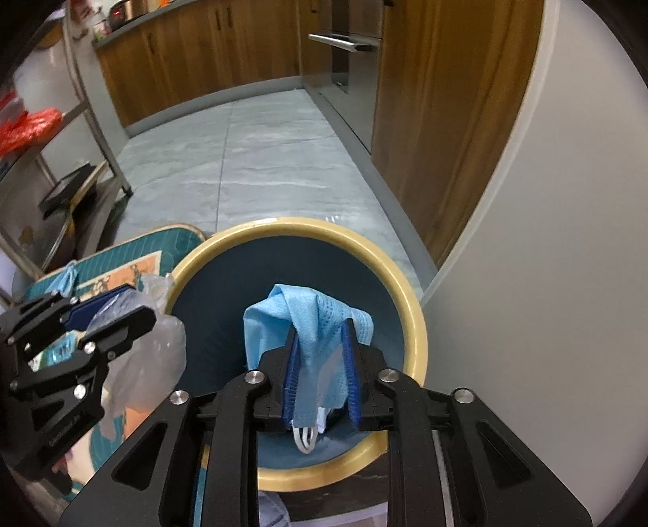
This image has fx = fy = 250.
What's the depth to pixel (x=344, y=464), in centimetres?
13.9 centimetres

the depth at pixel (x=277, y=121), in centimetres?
97.4 centimetres

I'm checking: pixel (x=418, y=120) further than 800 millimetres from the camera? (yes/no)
No

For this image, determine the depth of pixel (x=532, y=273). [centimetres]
11.3 centimetres

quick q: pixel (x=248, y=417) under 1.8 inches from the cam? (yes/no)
No

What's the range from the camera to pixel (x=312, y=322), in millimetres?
114 millimetres

